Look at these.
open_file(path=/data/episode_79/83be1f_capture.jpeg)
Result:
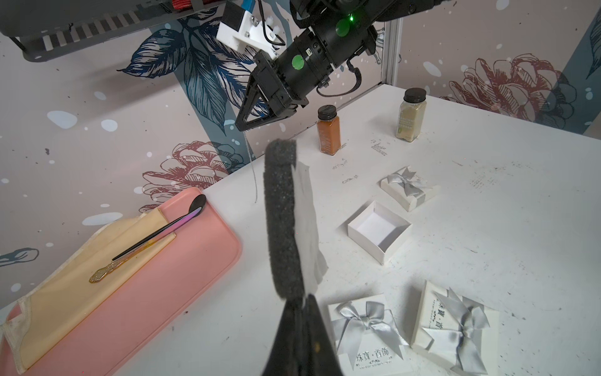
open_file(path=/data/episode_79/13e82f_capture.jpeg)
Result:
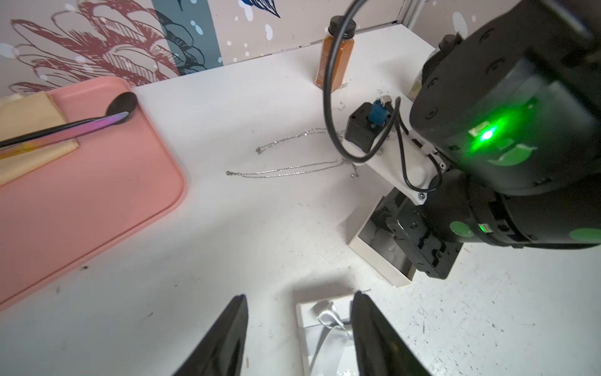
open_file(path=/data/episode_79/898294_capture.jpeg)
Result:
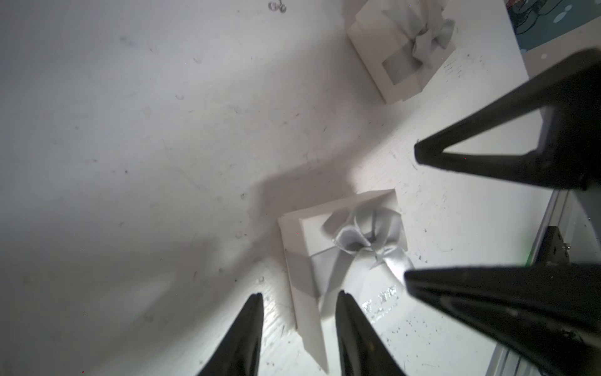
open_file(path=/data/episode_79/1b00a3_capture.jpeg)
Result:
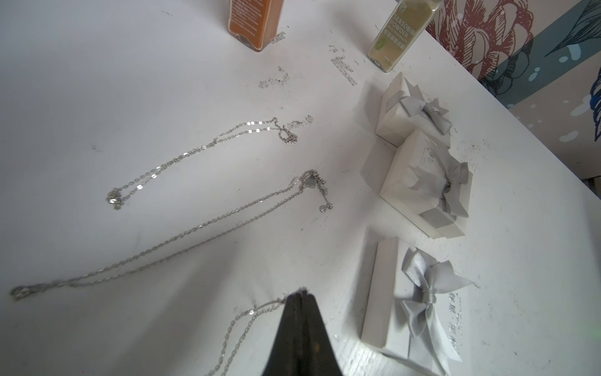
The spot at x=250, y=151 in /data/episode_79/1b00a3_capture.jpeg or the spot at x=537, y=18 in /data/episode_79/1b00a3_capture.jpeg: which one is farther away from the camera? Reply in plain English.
That's the spot at x=537, y=18 in /data/episode_79/1b00a3_capture.jpeg.
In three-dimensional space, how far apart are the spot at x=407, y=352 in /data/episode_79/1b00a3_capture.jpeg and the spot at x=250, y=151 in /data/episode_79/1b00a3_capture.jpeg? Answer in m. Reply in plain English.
Best guess: 0.177 meters.
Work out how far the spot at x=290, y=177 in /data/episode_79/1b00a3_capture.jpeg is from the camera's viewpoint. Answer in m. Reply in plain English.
Depth: 0.186 meters.
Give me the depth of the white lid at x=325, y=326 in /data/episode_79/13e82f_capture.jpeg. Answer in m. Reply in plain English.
It's about 0.185 meters away.
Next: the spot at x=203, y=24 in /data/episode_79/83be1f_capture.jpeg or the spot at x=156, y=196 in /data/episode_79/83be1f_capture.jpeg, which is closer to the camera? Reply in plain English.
Pretty sure it's the spot at x=203, y=24 in /data/episode_79/83be1f_capture.jpeg.
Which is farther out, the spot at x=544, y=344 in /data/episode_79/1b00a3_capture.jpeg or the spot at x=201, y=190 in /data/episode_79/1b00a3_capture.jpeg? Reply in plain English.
The spot at x=544, y=344 in /data/episode_79/1b00a3_capture.jpeg, it's more distant.
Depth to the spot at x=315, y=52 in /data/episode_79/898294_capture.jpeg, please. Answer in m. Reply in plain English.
The spot at x=315, y=52 in /data/episode_79/898294_capture.jpeg sits about 0.161 meters away.
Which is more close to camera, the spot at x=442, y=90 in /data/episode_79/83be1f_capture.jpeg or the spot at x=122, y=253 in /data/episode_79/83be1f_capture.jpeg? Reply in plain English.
That's the spot at x=122, y=253 in /data/episode_79/83be1f_capture.jpeg.
